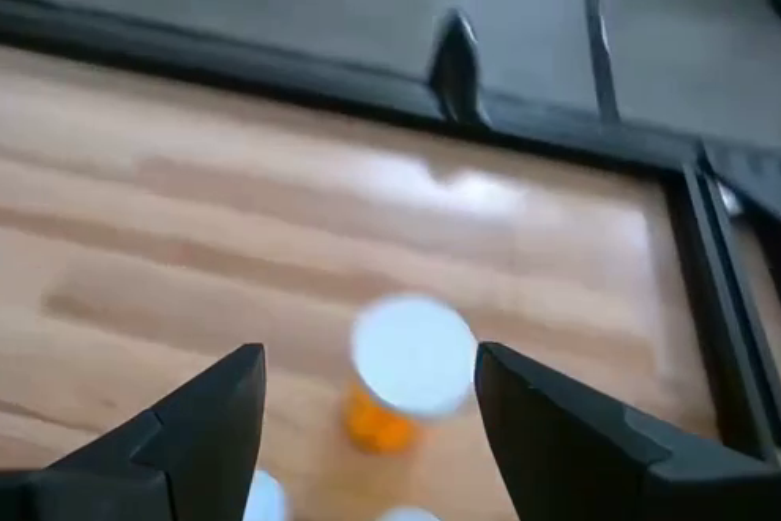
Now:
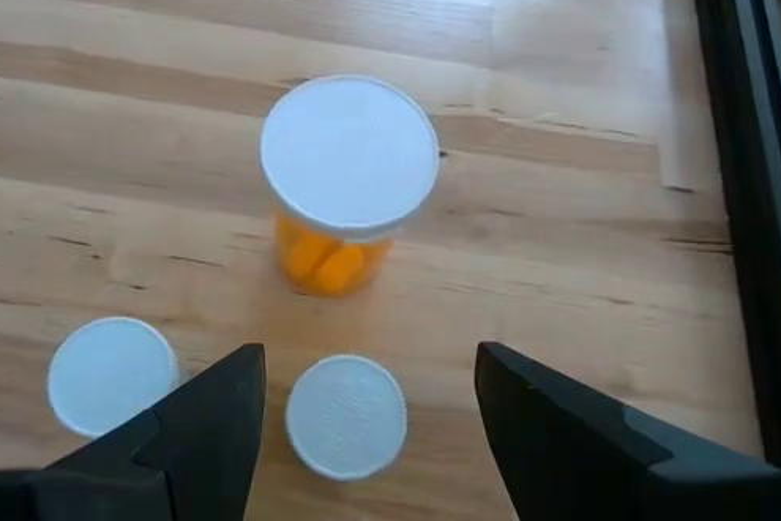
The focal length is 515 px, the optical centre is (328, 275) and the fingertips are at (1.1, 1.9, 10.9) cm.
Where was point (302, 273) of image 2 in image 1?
[367, 436]
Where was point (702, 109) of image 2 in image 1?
[683, 313]
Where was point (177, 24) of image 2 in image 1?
[269, 224]
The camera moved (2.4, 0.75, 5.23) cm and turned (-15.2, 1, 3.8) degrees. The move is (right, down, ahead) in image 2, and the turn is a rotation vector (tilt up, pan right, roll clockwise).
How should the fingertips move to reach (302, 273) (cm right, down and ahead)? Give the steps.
In image 1: (367, 436)
Lens distortion: small
Without the rotation = (367, 436) rotated by (15.2, -1, -3.8) degrees = (362, 292)
Parallax in x = 362 − 302 = 60 px
Pixels from centre = 362 − 328 = 34 px
Depth = (focal length × move right − pixels from centre × move ahead) ÷ parallax = (515 × 2.4 − 34 × 5.23) ÷ 60 = (1236 − 177.82) ÷ 60 = 1058.18 ÷ 60 = 17.6 cm
Right of the camera = (x − centre x) × depth ÷ focal length = (302 − 328) × 17.6 ÷ 515 = -0.9 cm
Down from the camera = (y − centre y) × depth ÷ focal length = (273 − 275) × 17.6 ÷ 515 = -0.1 cm
From the fingertips = (right, down, depth) − fingertips = (-0.9, -0.1, 17.6) − (1.1, 1.9, 10.9) = (-2.0, -2.0, 6.7) cm
Would closing now pinch that exact spot? no
